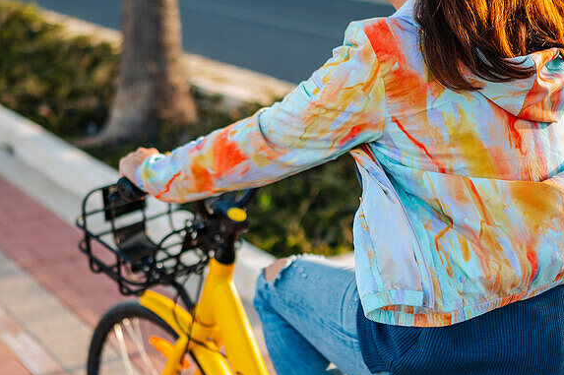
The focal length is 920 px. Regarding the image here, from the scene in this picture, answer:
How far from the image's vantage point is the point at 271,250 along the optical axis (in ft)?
16.0

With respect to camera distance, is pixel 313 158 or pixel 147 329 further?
pixel 147 329

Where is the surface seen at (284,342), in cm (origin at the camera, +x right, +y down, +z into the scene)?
(1, 36, 215)

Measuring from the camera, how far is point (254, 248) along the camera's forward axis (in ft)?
14.6

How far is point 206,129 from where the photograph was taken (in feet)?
20.9

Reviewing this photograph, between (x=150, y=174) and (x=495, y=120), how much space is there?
79 centimetres

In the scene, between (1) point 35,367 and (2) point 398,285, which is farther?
(1) point 35,367

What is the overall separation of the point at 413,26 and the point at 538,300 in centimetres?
58

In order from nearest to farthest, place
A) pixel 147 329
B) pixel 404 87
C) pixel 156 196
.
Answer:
pixel 404 87 < pixel 156 196 < pixel 147 329

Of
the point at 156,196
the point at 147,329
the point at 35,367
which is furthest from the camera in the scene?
the point at 35,367

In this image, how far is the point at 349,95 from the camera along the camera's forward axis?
5.52 ft

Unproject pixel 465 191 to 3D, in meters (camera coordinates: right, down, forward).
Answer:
(0.34, 0.01, 1.70)

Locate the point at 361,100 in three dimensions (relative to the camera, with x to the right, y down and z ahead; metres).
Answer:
(0.15, -0.16, 1.68)

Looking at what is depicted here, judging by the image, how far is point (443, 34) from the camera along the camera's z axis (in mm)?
1655

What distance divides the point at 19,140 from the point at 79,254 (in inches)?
69.4

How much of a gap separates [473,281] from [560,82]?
1.37 feet

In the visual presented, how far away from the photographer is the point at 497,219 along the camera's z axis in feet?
5.53

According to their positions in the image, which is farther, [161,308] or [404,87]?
[161,308]

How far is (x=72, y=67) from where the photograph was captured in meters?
8.38

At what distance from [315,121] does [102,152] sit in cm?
478

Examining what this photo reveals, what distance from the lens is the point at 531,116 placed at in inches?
68.4

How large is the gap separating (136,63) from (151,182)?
441 cm

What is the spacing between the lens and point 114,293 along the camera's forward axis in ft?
14.6
